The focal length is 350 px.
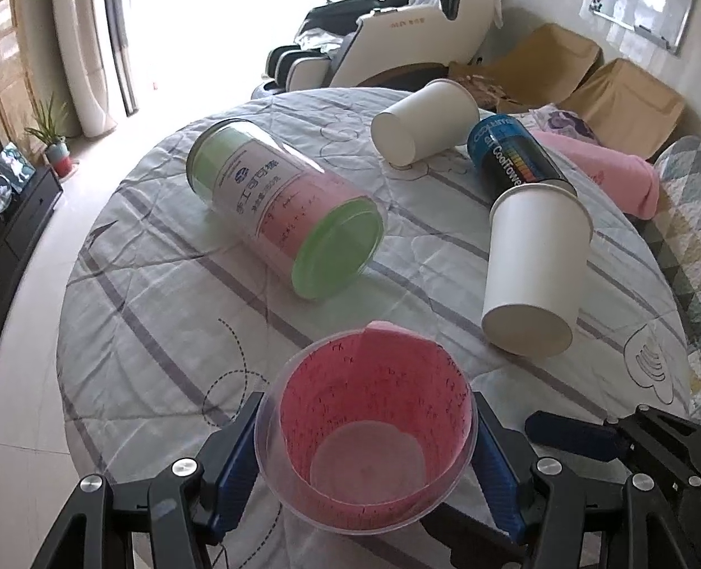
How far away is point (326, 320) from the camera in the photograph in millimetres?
193

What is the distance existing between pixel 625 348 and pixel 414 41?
5.720ft

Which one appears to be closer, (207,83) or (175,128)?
(175,128)

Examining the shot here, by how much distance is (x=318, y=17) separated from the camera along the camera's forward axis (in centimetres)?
160.4

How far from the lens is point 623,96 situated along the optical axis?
3.143ft

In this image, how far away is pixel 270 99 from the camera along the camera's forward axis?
38.0cm

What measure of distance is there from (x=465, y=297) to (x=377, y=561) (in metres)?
0.16

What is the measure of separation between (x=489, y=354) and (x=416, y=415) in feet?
0.26

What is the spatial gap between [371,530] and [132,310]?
0.19 metres

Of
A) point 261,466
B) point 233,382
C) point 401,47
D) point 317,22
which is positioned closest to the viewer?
point 261,466

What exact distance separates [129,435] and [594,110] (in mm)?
1764

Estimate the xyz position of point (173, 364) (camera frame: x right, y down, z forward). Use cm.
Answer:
(-9.7, 4.2, 16.7)

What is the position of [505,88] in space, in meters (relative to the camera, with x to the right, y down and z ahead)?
(0.851, -1.120, 1.578)

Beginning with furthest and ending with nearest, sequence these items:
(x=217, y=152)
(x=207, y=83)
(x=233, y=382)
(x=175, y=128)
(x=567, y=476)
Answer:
(x=207, y=83), (x=175, y=128), (x=217, y=152), (x=233, y=382), (x=567, y=476)

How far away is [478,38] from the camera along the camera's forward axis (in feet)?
5.05

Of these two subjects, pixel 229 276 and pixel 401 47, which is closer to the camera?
pixel 229 276

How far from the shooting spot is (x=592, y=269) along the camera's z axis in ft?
0.78

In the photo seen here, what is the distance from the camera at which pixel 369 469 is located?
0.433ft

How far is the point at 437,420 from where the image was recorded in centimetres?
11.6

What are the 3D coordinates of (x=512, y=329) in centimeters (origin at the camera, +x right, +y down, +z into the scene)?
(8.6, 2.3, 16.9)

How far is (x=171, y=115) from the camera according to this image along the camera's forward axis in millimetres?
1895

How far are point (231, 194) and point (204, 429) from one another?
0.419 ft

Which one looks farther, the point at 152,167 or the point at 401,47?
the point at 401,47
